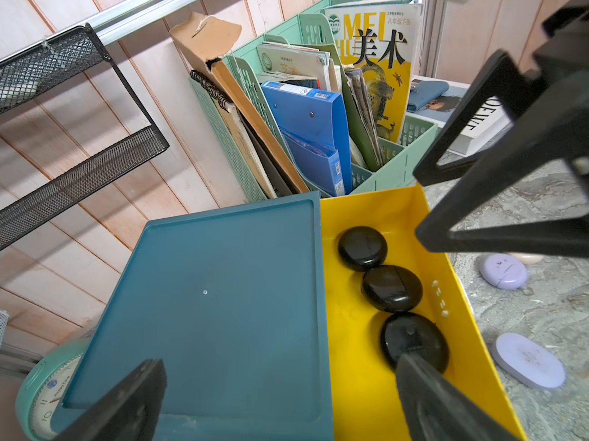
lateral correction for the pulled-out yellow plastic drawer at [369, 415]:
Right.
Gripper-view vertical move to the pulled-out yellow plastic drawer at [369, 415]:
Down.
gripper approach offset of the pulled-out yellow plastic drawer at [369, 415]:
1.5 inches.
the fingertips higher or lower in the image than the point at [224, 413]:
Higher.
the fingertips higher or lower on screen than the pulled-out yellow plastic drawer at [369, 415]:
Higher.
